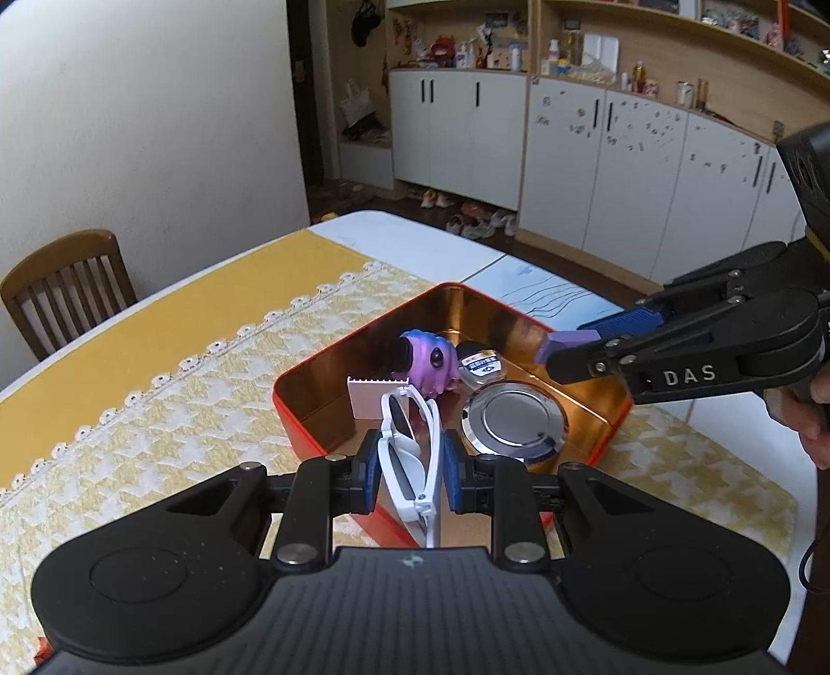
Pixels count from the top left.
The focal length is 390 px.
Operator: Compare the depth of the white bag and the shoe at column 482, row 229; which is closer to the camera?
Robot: shoe
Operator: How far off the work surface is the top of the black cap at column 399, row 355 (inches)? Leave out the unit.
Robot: 2
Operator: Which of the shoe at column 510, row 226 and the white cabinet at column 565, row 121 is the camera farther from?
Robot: shoe
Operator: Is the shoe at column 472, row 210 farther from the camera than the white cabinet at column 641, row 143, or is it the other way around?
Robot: shoe
